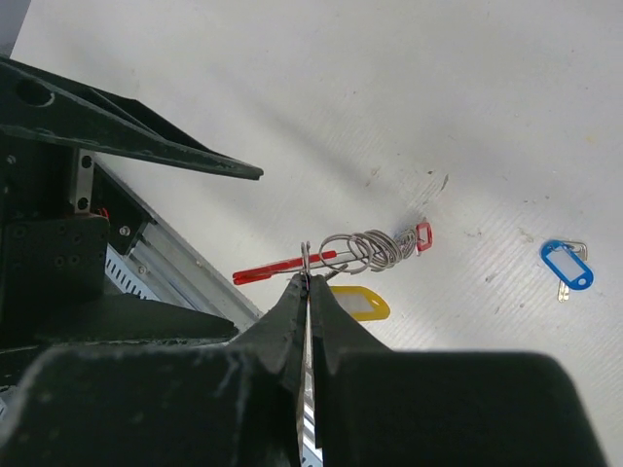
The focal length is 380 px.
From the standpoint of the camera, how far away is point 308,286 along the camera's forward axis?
0.130 metres

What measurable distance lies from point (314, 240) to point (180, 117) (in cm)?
22.7

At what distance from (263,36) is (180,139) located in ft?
0.982

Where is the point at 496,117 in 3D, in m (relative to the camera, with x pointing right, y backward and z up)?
(0.164, -0.335, 0.106)

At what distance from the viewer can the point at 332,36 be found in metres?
0.383

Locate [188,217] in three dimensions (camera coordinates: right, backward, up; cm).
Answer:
(-15.2, -46.2, 2.3)

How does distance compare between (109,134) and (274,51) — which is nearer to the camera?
(109,134)

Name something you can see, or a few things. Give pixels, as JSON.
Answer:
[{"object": "yellow tag", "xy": [358, 303]}]

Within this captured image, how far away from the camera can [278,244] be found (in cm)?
42.1

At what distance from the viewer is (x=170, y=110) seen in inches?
18.17

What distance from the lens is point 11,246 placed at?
145 millimetres

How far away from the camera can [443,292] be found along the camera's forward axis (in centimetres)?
36.3

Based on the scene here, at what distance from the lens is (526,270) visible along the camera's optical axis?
0.336m

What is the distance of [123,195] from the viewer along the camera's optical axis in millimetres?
489

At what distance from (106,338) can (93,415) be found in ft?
0.417

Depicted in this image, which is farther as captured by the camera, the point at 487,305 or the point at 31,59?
the point at 31,59

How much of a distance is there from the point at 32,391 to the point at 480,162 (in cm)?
36.6

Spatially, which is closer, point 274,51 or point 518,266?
point 518,266
